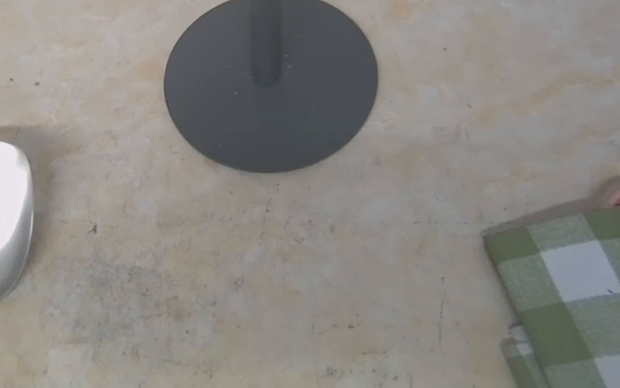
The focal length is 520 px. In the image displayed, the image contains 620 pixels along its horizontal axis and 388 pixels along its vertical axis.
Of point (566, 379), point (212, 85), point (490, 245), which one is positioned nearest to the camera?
point (566, 379)

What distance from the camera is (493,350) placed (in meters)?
0.292

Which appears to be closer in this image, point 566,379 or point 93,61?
point 566,379

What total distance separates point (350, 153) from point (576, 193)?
0.112 meters

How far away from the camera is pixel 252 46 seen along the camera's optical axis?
308mm

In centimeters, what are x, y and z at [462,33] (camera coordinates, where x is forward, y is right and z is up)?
(36.7, 9.1, 9.7)

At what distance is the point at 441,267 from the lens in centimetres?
30.5

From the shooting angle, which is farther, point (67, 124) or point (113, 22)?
point (113, 22)

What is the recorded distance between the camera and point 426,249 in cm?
30.8

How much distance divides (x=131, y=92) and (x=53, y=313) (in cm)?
14.4

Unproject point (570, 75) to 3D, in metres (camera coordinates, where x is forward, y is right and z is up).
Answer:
(0.357, 0.143, 0.068)

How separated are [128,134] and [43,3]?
148 mm

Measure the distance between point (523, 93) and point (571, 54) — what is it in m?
0.041

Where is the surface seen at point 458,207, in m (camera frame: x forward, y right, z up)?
(0.319, 0.073, -0.005)

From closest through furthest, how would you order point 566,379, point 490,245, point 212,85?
point 566,379
point 490,245
point 212,85

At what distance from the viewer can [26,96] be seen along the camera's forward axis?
0.332 metres

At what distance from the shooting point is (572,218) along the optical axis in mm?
308

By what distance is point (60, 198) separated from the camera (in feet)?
0.994

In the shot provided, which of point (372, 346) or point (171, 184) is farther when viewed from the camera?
point (171, 184)

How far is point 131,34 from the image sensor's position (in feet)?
1.175

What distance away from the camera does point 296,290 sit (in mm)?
294

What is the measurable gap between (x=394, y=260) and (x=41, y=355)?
0.641ft
